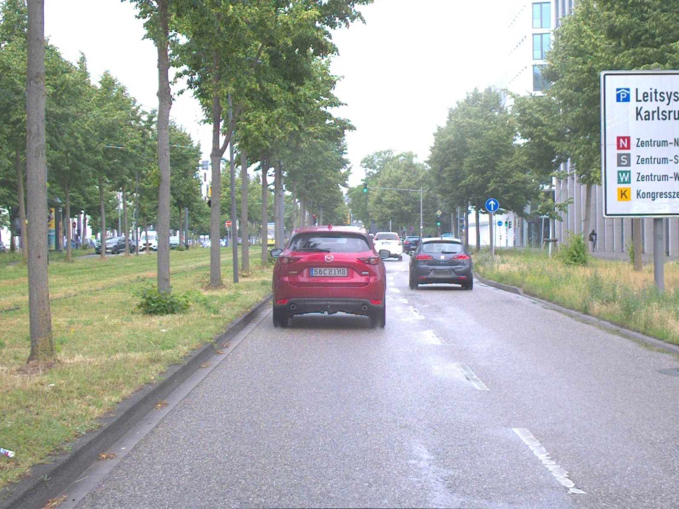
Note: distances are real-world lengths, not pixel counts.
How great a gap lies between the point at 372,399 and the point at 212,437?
2794 millimetres

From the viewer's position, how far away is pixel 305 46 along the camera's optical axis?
35.9 m

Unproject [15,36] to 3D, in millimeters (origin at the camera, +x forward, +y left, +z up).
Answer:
(64019, 14260, 9541)

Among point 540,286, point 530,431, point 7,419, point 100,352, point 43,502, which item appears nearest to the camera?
point 43,502

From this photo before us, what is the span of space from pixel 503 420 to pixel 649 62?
77.3ft

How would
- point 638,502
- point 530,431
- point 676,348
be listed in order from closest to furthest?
point 638,502
point 530,431
point 676,348

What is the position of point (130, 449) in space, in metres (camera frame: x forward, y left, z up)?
(10.23, 1.47, -1.36)

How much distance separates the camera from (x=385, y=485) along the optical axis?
29.4ft

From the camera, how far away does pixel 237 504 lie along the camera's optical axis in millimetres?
8190

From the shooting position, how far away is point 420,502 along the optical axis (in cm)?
841

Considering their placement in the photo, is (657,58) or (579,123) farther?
(579,123)

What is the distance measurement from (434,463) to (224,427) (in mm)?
2392

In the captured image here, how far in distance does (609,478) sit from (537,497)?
1.03 m

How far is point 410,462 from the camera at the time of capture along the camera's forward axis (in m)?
9.76

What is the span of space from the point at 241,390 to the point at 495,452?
14.4 feet

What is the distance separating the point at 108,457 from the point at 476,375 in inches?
276

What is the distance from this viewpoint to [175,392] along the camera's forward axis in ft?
43.9

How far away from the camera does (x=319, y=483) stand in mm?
8904

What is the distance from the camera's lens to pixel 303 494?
8.52m

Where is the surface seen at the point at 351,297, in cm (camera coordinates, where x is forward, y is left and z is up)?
(2234, -19, -66)

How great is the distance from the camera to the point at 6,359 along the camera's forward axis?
16.4 meters

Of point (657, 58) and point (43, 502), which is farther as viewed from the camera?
point (657, 58)
